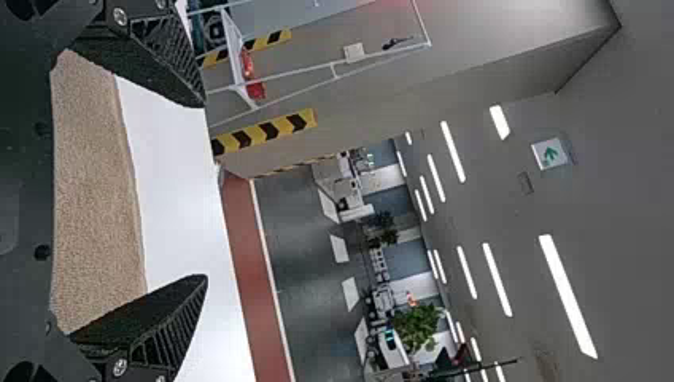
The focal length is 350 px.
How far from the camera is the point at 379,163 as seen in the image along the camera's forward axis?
13052 mm

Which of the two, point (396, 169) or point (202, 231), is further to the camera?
point (396, 169)

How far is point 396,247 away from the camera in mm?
12433

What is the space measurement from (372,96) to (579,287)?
2835 mm

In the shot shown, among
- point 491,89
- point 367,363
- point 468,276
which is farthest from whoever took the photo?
point 468,276

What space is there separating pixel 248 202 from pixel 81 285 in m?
2.919

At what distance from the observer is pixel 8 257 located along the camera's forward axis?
9.5cm

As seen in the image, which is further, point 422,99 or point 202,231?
point 422,99

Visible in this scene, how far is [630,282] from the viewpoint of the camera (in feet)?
8.401

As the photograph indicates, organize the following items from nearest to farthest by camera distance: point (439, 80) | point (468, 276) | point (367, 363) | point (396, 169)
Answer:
point (439, 80), point (367, 363), point (468, 276), point (396, 169)

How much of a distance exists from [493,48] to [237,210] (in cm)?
216.1

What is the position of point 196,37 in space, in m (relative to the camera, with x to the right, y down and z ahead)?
(-1.041, -1.085, 2.446)

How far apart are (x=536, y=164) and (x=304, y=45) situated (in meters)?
2.627

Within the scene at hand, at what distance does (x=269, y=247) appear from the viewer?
3.257 meters

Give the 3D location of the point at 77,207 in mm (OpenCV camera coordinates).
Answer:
(-179, 12, 231)

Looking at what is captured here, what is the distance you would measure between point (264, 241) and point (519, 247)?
3.453 metres

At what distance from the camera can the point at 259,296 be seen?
2.718 meters

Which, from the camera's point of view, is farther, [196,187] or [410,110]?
[410,110]

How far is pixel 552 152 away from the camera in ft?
9.287

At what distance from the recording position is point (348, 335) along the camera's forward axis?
5.708 meters

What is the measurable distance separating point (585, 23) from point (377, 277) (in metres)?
11.183

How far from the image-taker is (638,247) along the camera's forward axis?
93.91 inches

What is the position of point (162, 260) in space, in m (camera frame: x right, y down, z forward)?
(-0.187, 0.074, 0.357)
